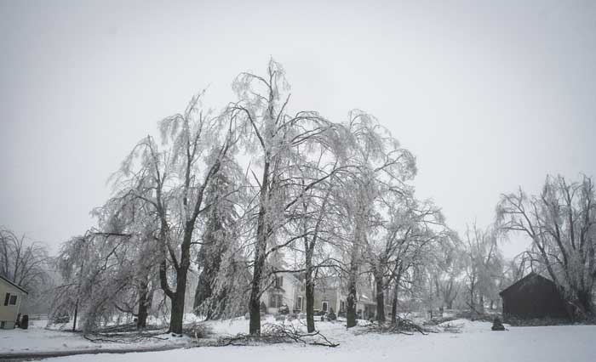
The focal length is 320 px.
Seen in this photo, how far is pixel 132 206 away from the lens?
1538 cm

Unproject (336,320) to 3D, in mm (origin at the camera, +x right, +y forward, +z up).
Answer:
(3789, 31453, -13700)

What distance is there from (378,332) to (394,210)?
7370 millimetres

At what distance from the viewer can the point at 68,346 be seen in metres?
11.4

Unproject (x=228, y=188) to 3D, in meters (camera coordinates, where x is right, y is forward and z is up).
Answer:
(-3.18, 14.72, -0.33)

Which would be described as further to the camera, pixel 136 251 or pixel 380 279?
pixel 380 279

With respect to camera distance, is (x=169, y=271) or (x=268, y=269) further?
(x=169, y=271)

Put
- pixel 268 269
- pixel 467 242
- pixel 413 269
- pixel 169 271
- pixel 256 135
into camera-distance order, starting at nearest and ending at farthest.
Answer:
pixel 268 269 < pixel 256 135 < pixel 169 271 < pixel 413 269 < pixel 467 242

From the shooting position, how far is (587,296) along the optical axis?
77.0ft

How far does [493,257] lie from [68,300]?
43493 mm

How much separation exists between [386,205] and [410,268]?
5552 millimetres

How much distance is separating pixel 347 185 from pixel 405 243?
1095 centimetres

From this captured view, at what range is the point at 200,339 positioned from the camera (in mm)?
13750

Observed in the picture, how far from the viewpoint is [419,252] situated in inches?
797

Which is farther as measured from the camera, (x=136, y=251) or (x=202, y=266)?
(x=202, y=266)

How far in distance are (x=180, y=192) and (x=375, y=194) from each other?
29.4ft

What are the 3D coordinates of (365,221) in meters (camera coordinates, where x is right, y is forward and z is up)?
(2.65, 12.61, -1.59)

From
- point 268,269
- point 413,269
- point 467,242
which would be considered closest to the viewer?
point 268,269

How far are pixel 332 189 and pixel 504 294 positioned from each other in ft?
87.7

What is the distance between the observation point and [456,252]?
24.8 metres

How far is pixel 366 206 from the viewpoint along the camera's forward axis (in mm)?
12414

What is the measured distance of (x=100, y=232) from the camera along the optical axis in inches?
596

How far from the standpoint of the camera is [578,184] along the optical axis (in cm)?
2497
